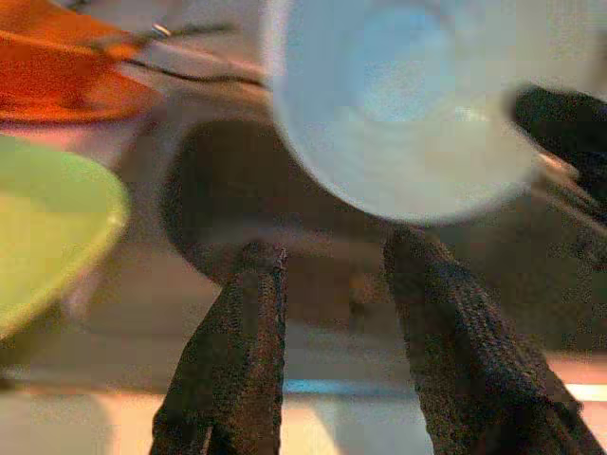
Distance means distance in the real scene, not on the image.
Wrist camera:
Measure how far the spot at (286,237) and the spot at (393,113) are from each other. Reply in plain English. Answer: Close to 32.2cm.
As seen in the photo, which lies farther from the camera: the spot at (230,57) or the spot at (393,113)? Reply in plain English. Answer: Farther: the spot at (230,57)
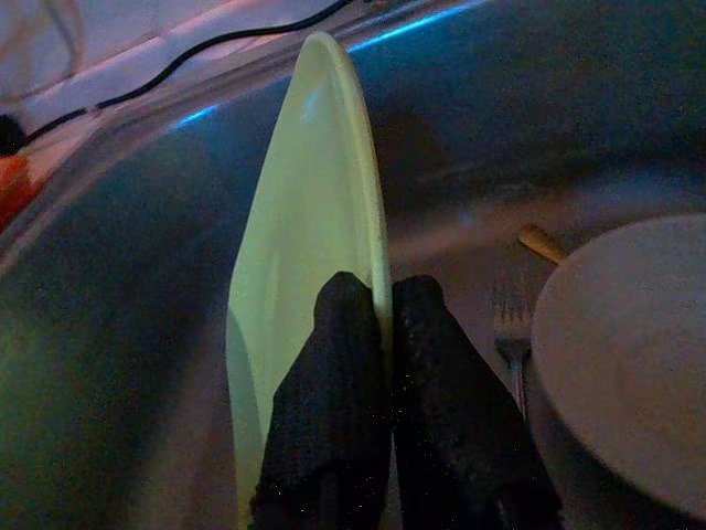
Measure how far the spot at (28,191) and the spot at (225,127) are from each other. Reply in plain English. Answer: Close to 14.8cm.
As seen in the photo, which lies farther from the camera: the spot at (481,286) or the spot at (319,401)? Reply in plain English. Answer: Farther: the spot at (481,286)
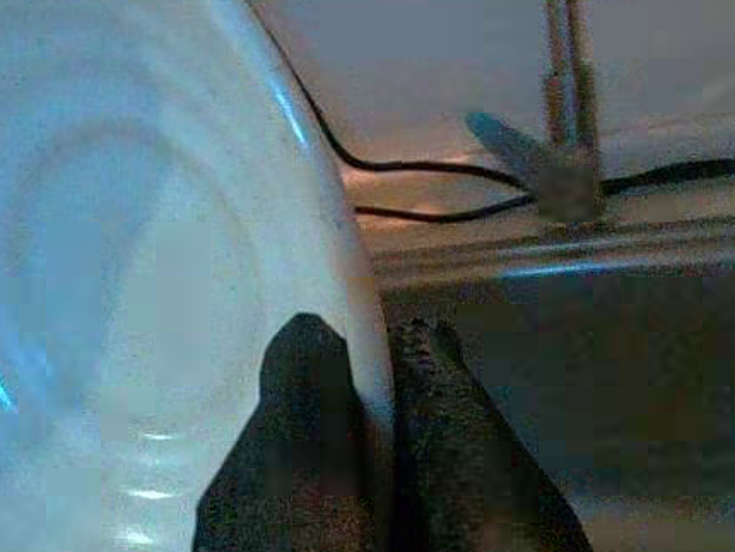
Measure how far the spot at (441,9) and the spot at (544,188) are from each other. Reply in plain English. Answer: Close to 12.8cm.
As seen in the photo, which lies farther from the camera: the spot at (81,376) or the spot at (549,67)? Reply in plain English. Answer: Farther: the spot at (549,67)
